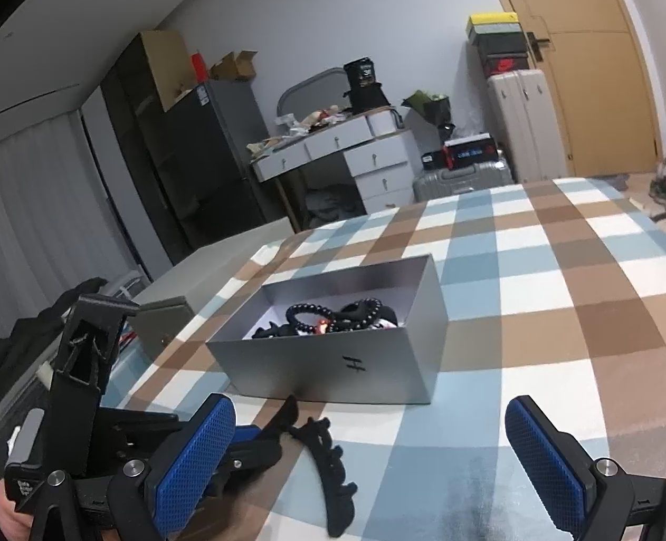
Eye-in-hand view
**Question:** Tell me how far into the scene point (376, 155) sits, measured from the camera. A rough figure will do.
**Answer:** 66 inches

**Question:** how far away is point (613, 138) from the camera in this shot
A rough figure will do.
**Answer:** 55 inches

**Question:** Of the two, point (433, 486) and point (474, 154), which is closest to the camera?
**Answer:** Point (433, 486)

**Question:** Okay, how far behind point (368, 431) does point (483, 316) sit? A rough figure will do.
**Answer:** 2 inches

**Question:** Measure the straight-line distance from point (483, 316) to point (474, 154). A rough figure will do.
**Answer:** 51 inches

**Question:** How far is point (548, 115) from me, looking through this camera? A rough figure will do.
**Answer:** 47 inches

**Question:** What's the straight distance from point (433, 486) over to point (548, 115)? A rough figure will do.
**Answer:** 66 inches

